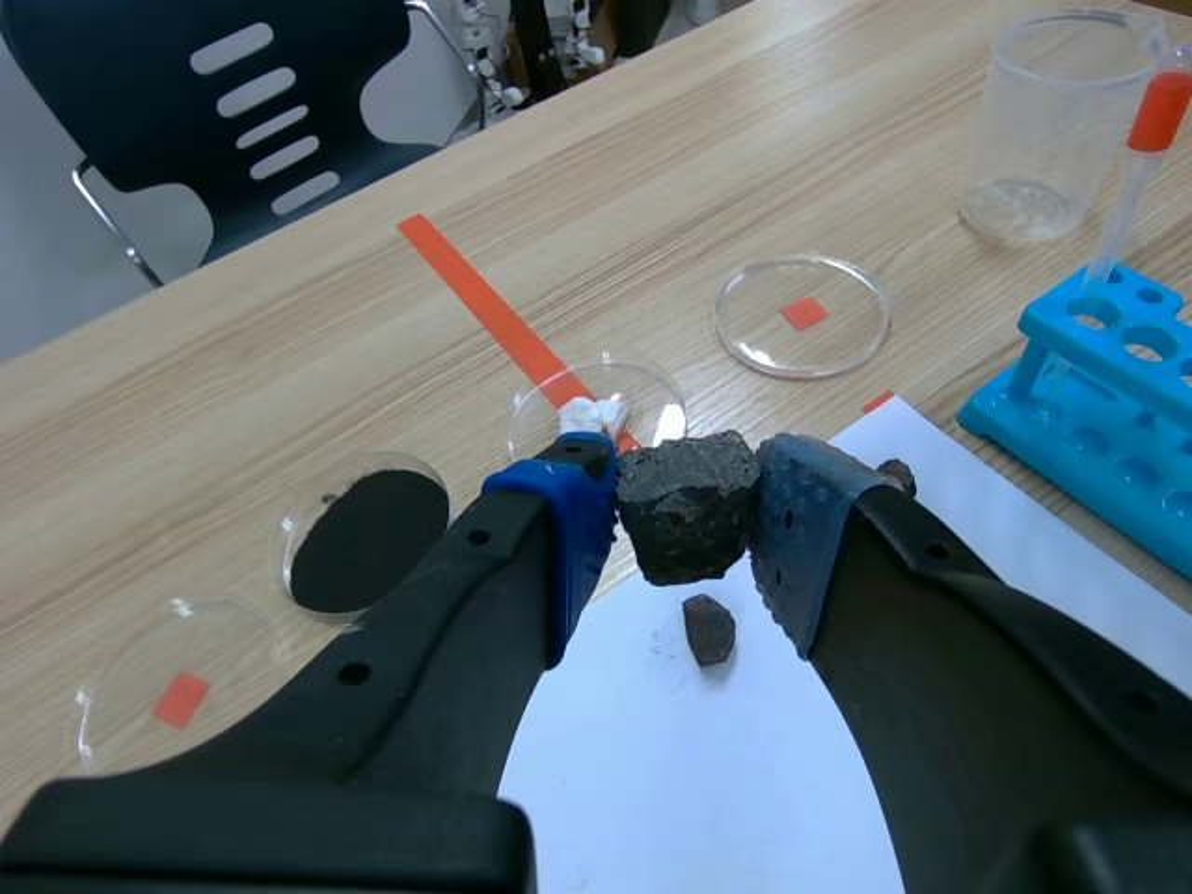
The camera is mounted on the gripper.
Prompt: What's the real length of the smaller stone at pixel (710, 623), longest dimension?
Response: 2.7 centimeters

Prompt: The smaller stone at pixel (710, 623): how wide?
Response: 1.9 centimeters

Prompt: The smaller stone at pixel (710, 623) or the petri dish at pixel (801, 315), which one's closer?
Response: The smaller stone

Prompt: Checking: how far is the white paper at pixel (663, 773) from my camera right now?
Response: 27.2 centimeters

